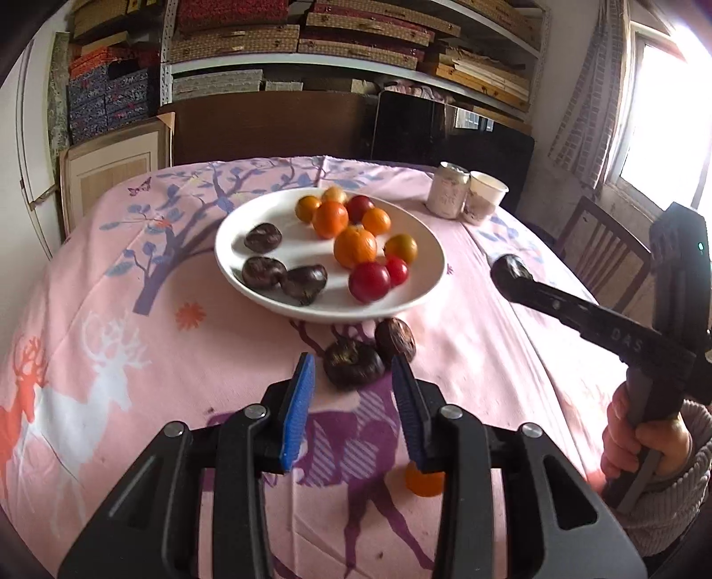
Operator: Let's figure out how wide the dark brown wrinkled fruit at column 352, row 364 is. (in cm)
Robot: The dark brown wrinkled fruit at column 352, row 364: about 4.1 cm.
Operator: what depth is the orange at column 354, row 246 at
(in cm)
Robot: About 27.2 cm.
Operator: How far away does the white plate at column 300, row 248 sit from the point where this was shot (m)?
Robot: 0.312 m or so.
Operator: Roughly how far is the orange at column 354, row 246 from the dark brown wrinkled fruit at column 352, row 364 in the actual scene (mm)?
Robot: They're about 125 mm apart.
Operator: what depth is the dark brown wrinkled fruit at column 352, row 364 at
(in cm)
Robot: Roughly 19.8 cm.
